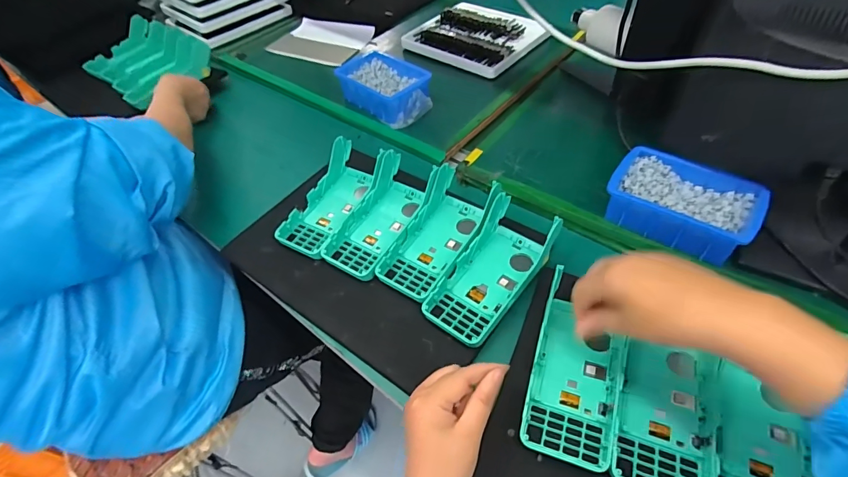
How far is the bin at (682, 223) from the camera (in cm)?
48.8
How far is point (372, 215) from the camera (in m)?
0.505
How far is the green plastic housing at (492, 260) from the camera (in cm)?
45.8
